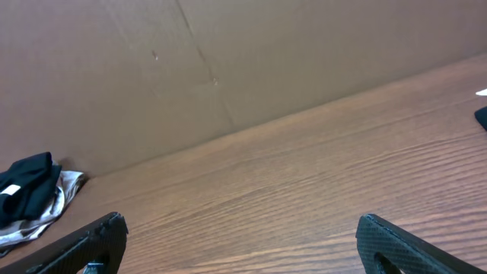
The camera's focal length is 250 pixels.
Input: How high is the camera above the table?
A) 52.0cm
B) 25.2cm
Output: B
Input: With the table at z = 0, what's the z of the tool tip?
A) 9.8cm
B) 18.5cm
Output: B
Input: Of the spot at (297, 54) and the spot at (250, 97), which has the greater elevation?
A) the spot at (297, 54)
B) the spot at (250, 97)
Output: A
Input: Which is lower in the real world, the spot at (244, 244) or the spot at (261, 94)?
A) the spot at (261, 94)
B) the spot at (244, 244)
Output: B
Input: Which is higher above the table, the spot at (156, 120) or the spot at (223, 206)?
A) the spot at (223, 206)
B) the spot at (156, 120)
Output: B
